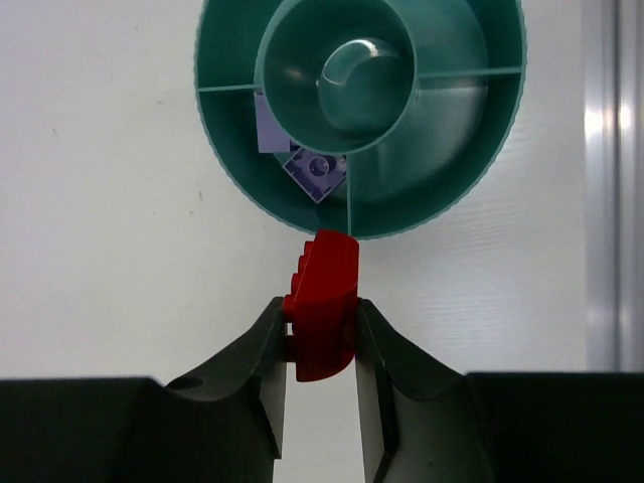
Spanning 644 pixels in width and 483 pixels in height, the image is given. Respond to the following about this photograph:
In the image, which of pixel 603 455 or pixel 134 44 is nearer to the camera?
pixel 603 455

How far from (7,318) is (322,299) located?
42.1 cm

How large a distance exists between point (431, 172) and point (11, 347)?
1.474ft

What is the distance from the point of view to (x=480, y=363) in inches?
11.99

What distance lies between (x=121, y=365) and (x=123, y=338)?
0.105ft

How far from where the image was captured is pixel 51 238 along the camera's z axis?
1.154ft

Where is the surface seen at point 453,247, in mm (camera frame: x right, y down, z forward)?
(88, 0, 281)

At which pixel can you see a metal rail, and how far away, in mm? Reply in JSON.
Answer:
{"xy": [601, 201], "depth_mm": 259}

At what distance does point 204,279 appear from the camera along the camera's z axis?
0.331 m

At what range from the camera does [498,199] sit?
10.45 inches

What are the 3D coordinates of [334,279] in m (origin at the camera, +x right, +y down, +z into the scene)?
(0.002, 0.011, 0.136)

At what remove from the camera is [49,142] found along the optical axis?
323mm

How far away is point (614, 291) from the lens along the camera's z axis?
274 millimetres

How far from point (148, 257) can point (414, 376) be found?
31.3 cm

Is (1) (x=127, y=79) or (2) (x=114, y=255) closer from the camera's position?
(1) (x=127, y=79)

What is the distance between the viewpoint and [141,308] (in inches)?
13.96

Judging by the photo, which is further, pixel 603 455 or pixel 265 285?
pixel 265 285

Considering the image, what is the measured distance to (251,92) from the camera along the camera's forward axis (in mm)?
219

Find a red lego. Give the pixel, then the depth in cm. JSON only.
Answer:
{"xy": [324, 301], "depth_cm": 12.6}
